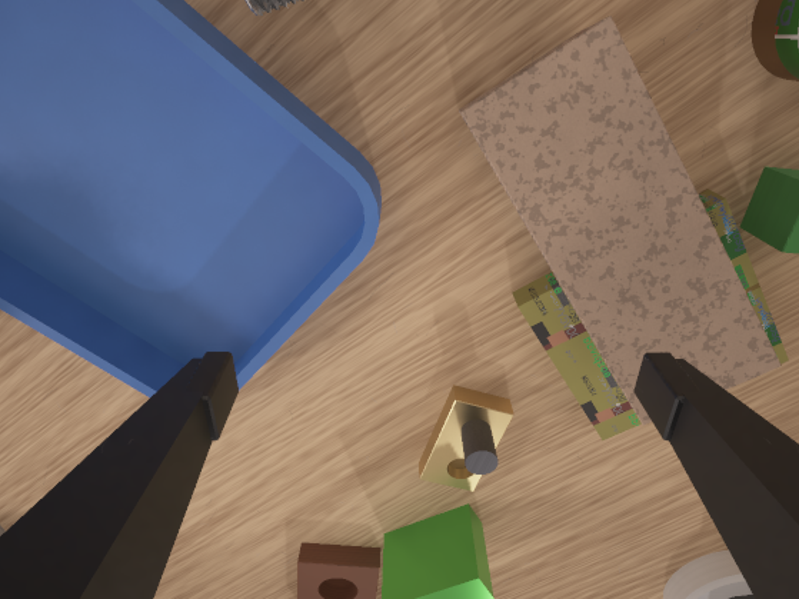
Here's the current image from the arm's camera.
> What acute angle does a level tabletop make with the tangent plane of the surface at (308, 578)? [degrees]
0°
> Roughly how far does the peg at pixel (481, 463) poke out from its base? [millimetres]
24 mm
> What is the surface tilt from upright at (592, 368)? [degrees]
90°
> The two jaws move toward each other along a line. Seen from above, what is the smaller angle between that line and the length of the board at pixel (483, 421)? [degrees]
73°
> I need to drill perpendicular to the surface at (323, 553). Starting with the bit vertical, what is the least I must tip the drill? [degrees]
90°
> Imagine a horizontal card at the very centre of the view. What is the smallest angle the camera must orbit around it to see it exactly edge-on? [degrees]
60°
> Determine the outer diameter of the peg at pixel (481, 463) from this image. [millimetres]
18 mm
